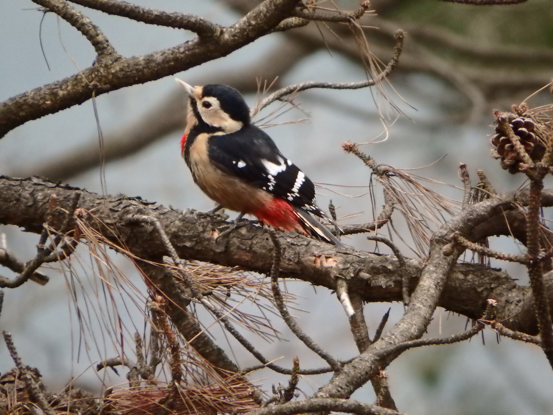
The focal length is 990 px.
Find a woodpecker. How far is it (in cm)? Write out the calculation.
Position in the image: (245, 163)
Edge pixels: (177, 79), (338, 245)
Apparent span = sqrt((338 - 177)^2 + (245 - 79)^2) = 231 px
Physical span ≈ 22.2 cm
Distance = focal length * physical span / apparent span = 990 * 22.2 / 231 = 95.1 cm
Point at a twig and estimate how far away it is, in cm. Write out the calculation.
Position in the image: (332, 85)
Edge pixels: (251, 109), (398, 58)
Apparent span = sqrt((398 - 251)^2 + (109 - 58)^2) = 156 px
Physical span ≈ 14.8 cm
Distance = focal length * physical span / apparent span = 990 * 14.8 / 156 = 93.9 cm
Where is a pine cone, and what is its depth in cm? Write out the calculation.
Position in the image: (525, 139)
Edge pixels: (501, 166), (531, 120)
Apparent span = sqrt((531 - 501)^2 + (166 - 120)^2) = 55 px
Physical span ≈ 4.4 cm
Distance = focal length * physical span / apparent span = 990 * 4.4 / 55 = 79.2 cm
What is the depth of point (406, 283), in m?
0.785
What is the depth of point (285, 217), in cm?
94.1
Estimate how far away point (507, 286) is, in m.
0.798
